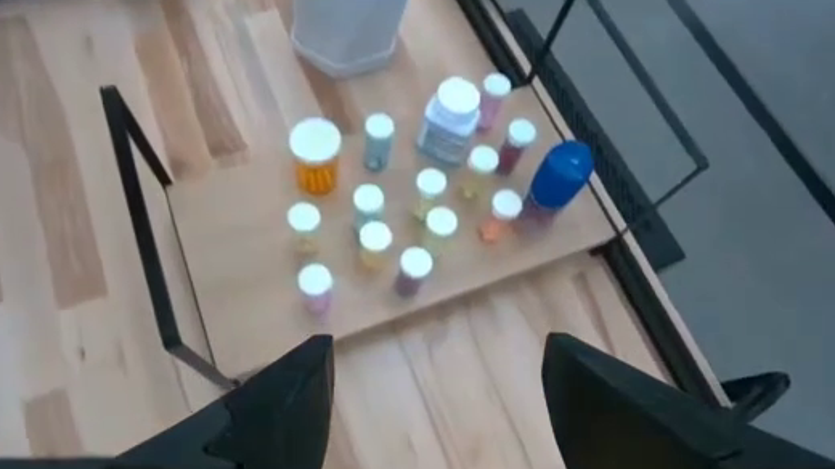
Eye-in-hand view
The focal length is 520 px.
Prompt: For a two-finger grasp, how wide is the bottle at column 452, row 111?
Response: Approx. 4.8 cm

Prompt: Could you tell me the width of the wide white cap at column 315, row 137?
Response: Approx. 4.4 cm

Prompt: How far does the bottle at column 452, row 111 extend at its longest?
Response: Approx. 8.4 cm

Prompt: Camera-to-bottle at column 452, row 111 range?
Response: Approx. 46.0 cm

